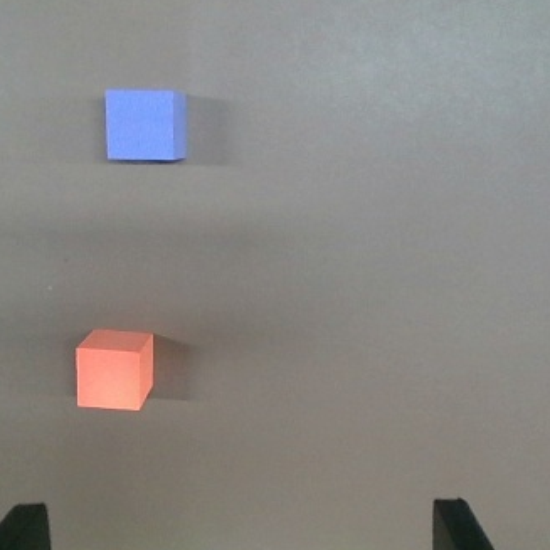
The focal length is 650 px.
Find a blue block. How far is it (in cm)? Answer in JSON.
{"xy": [143, 120], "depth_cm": 56.7}
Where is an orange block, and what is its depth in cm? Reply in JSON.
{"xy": [115, 360], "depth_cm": 62.1}
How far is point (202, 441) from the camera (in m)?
0.70
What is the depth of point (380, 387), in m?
0.67
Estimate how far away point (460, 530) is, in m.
0.14
